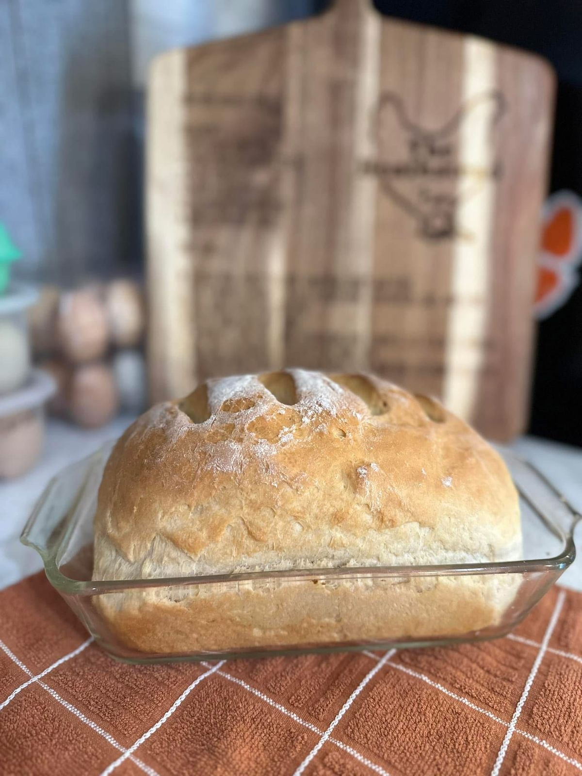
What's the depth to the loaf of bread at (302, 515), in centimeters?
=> 43.1
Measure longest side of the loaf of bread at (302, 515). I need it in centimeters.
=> 20.5
